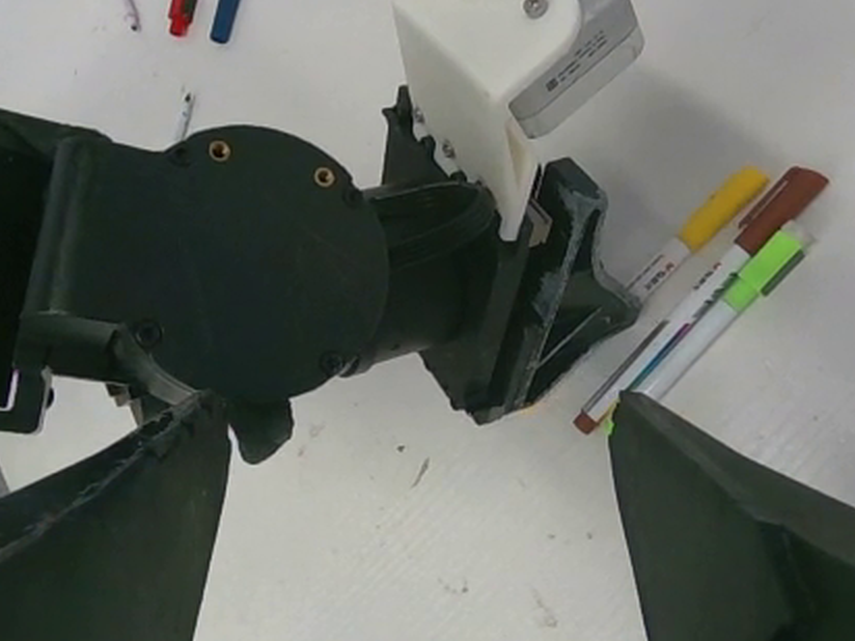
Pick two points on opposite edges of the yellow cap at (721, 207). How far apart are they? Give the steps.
Actual size ≈ 4.1 cm
Edges: (686, 243), (758, 171)
Size in pixels = sqrt((758 - 686)^2 + (243 - 171)^2) = 102 px
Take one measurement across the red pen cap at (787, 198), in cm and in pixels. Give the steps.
Actual size ≈ 4.0 cm
Edges: (740, 245), (814, 172)
Size in pixels = sqrt((814 - 740)^2 + (245 - 172)^2) = 104 px
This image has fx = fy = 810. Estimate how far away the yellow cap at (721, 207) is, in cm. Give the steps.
Distance = focal length * actual size / size in pixels = 810 * 4.1 / 102 = 32.6 cm
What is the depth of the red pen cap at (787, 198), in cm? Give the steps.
Distance = focal length * actual size / size in pixels = 810 * 4.0 / 104 = 31.2 cm
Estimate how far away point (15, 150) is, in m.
0.209
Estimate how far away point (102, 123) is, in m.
0.580
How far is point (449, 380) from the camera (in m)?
0.289
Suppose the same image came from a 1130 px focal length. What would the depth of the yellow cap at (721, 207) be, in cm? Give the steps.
Distance = focal length * actual size / size in pixels = 1130 * 4.1 / 102 = 45.4 cm
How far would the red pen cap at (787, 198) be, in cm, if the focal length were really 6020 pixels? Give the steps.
Distance = focal length * actual size / size in pixels = 6020 * 4.0 / 104 = 231.5 cm
